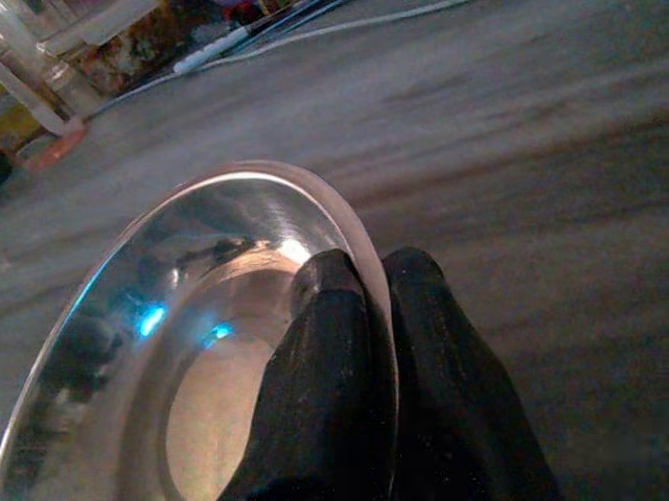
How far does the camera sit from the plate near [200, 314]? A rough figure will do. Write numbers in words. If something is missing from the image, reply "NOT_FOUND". Seventeen centimetres.
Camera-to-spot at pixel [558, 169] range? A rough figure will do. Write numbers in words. Thirteen centimetres.
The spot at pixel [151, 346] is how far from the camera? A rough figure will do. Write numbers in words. Seventeen centimetres.
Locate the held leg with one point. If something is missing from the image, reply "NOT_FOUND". NOT_FOUND
